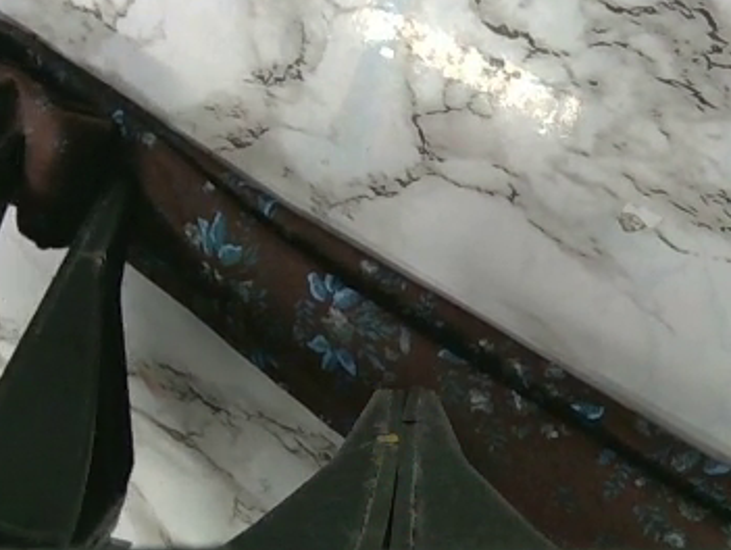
Camera-to-spot at pixel (284, 361) range?
Approx. 19.9 cm.
Let me check the distance from the spot at pixel (284, 361) to the spot at pixel (521, 405).
Approx. 6.2 cm.
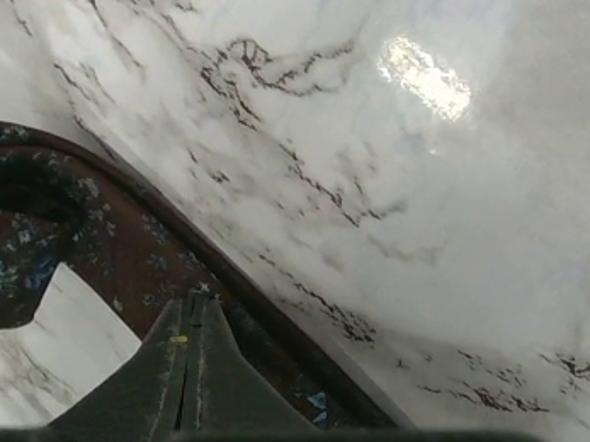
Camera-to-spot at pixel (293, 385) range?
Approx. 15.6 cm.
Let me check the distance from the spot at pixel (87, 181) to the spot at pixel (92, 22).
Approx. 3.8 cm.
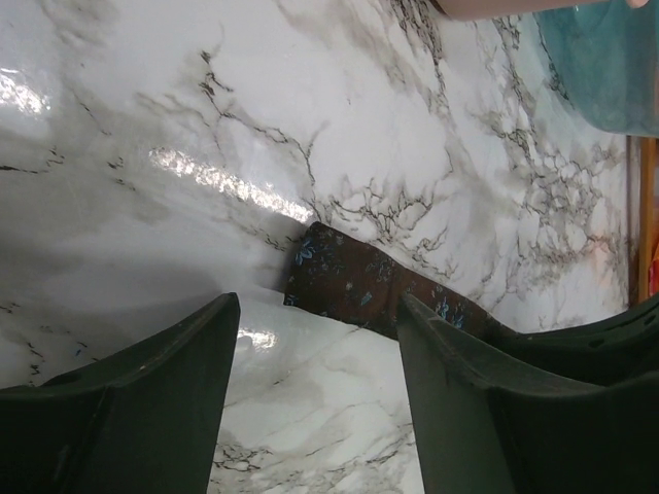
Camera-to-spot at pixel (389, 236) range?
Approx. 21.5 cm.
Let me check the distance from the spot at pixel (324, 74) to the spot at pixel (389, 236).
Approx. 8.8 cm.
